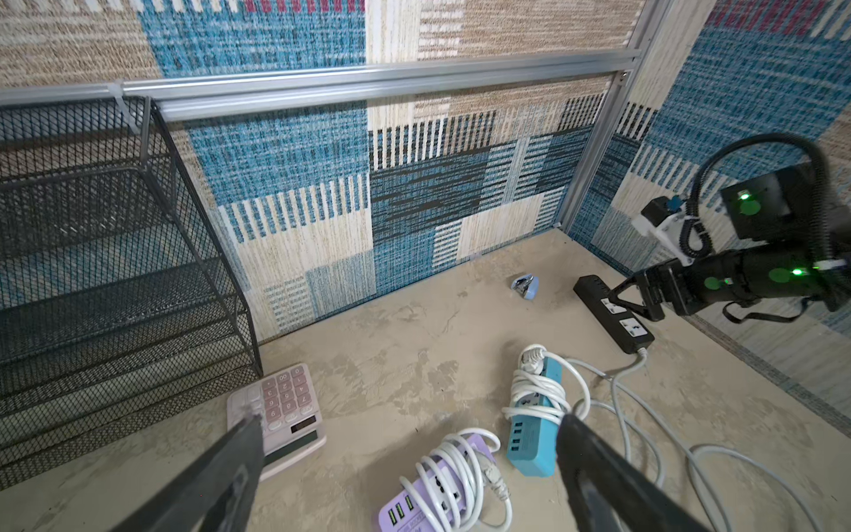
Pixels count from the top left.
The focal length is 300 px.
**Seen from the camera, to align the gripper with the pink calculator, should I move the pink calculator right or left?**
Right

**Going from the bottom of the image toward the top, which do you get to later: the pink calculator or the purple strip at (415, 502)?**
The pink calculator

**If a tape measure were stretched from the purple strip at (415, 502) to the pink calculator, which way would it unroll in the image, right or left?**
Left

